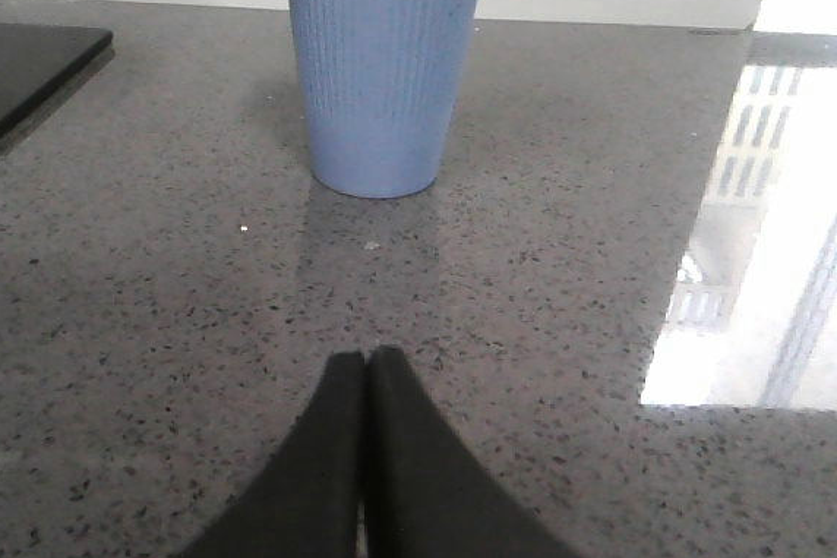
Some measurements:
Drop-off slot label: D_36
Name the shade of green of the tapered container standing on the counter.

It isn't green; it's blue.

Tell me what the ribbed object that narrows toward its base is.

It looks like a blue cup or similar tapered container.

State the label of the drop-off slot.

D_36

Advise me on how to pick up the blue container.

Grip its sides gently, keeping it upright.

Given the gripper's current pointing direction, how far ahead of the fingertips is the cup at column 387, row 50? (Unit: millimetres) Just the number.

165

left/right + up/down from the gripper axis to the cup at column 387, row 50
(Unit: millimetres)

right: 4, up: 33

